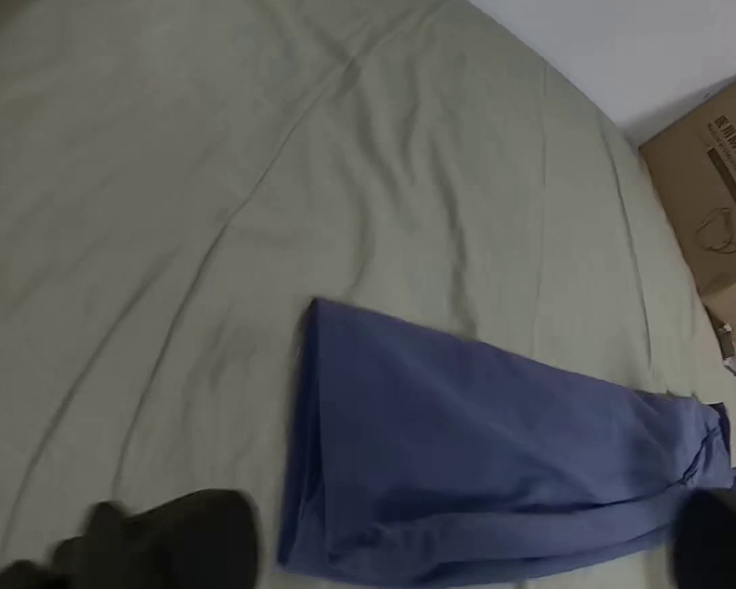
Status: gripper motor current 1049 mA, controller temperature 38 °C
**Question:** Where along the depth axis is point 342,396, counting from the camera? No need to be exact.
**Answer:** 19 centimetres or so.

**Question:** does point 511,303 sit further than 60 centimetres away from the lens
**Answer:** no

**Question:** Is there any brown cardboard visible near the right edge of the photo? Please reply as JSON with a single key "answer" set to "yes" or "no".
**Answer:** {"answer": "yes"}

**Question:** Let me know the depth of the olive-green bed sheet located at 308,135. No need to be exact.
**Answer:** Close to 27 centimetres.

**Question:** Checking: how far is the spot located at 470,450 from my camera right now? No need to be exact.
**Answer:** Estimated at 20 centimetres.

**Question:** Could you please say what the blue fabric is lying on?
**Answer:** On a greenish-grey sheet

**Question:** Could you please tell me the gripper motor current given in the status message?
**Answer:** 1049 mA

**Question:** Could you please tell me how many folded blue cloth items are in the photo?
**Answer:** One

